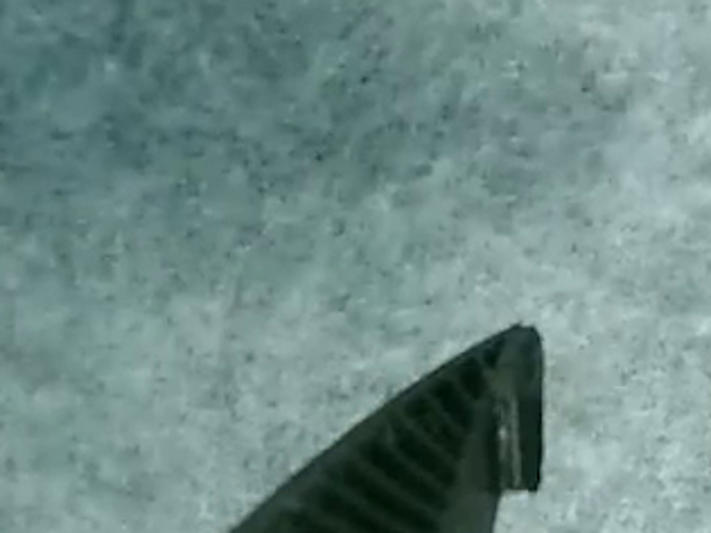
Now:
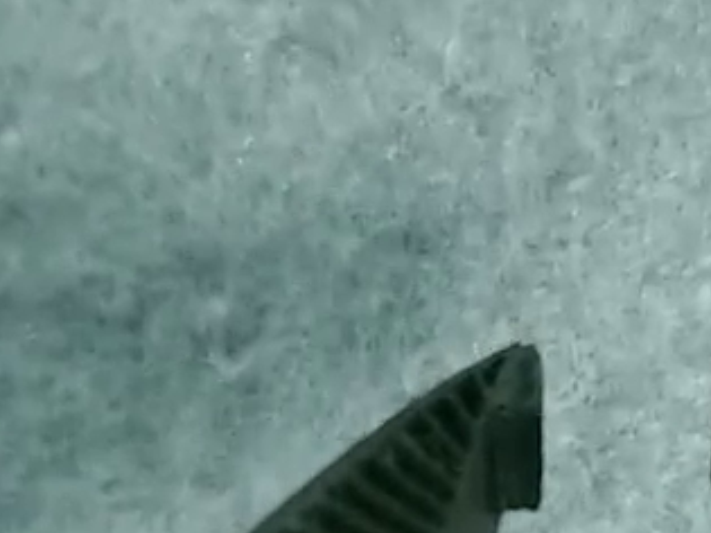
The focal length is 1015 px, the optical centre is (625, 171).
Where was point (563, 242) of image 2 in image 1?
out of view
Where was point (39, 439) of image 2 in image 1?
[486, 182]
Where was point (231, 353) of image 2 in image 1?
[699, 173]
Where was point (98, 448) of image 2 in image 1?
[538, 214]
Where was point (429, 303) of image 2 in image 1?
out of view
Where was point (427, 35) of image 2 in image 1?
out of view
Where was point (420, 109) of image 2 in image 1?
out of view
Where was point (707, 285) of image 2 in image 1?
out of view
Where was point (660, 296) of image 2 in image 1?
out of view
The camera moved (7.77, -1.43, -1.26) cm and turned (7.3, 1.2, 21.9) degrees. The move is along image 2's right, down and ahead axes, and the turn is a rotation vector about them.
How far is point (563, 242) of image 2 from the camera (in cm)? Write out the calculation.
Match in image 1: out of view, so can't triangulate
Depth by eye ≈ 17.6 cm
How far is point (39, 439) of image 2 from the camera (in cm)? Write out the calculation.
Match in image 1: (486, 182)
Lens distortion: small
Corrected for the turn = (486, 182) rotated by (-7.3, -1.2, -21.9) degrees = (502, 366)
Disparity in x = 502 - 39 = 463 px
Pixels from centre = 502 - 625 = -123 px
Depth = (focal length * move right - pixels from centre * move ahead) / disparity = (1015 * 7.77 - (-123) * (-1.26)) / 463 = (7886.55 - 154.98) / 463 = 7731.57 / 463 = 16.7 cm
